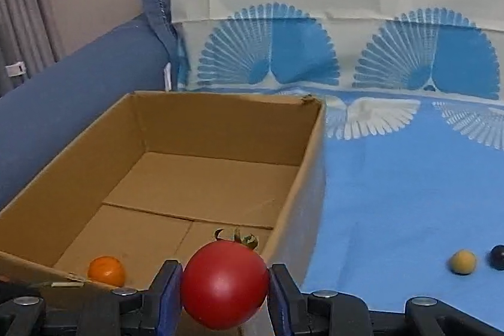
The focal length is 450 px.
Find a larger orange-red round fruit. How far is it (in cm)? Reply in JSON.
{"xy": [105, 270], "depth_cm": 43.6}
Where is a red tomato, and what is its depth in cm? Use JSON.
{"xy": [225, 284], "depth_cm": 12.6}
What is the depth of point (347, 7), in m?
0.720
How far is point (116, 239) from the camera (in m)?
0.524
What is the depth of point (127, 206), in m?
0.572
